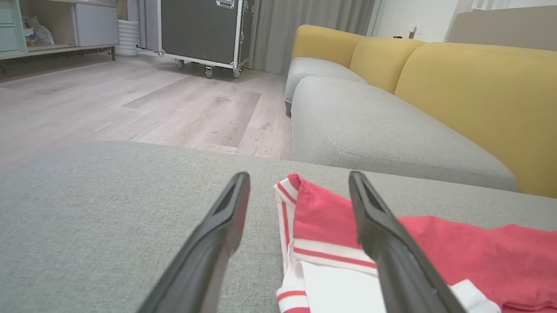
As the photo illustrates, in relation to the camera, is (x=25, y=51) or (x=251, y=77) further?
(x=251, y=77)

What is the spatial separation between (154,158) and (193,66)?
2.816 metres

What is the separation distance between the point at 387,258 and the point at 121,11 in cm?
346.1

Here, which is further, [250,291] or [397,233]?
[250,291]

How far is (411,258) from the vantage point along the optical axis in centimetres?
6.2

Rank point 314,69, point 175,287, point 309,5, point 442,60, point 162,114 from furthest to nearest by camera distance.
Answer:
point 309,5 > point 314,69 > point 162,114 > point 442,60 > point 175,287

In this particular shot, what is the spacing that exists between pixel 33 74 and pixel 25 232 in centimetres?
221.8

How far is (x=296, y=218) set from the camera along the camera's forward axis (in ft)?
0.641

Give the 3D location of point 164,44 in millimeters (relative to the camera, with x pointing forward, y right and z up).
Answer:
(2373, -1038, 1023)

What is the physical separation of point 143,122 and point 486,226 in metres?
1.440

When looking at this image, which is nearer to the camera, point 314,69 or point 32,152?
point 32,152

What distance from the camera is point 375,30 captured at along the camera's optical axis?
2981mm

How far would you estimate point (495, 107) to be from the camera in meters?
0.772

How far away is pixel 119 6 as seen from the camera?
2.650 m

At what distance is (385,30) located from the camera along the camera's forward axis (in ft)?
8.766

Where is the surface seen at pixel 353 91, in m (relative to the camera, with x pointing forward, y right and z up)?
(1.113, 0.333, 0.293)

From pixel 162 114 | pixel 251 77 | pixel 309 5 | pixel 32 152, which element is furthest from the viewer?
pixel 309 5

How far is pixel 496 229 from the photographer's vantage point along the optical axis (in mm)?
270

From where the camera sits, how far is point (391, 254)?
65 mm

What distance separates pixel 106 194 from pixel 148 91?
181.1cm

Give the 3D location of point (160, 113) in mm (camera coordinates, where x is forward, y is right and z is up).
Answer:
(1498, -675, 247)

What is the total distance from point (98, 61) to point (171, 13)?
81.0cm

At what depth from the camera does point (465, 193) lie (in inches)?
14.90
